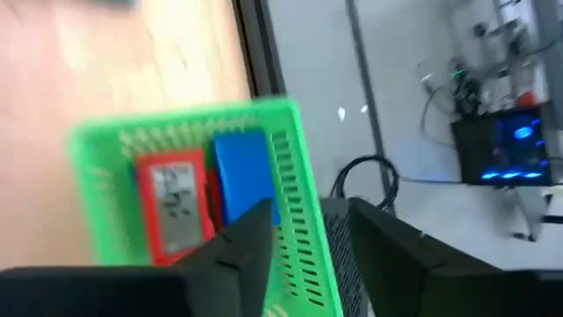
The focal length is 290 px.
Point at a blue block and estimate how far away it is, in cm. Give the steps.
Position in the image: (241, 148)
Opposite edges: (221, 183), (271, 176)
Span in the image = sqrt((271 - 221)^2 + (183 - 176)^2) = 50 px
Physical span: about 3.2 cm
Depth = focal length * physical span / span in the image = 290 * 3.2 / 50 = 18.6 cm
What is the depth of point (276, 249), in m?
0.192
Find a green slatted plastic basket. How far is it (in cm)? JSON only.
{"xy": [108, 141], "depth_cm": 12.9}
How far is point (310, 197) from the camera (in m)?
0.170
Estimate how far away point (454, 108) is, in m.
1.858
